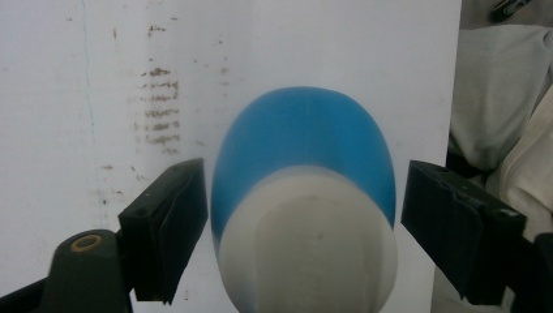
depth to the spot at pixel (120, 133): 24.2 centimetres
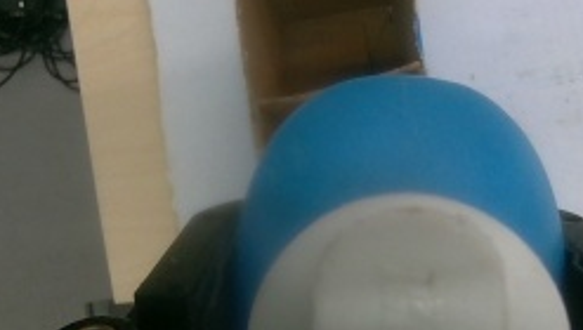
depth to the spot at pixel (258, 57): 33.5 centimetres
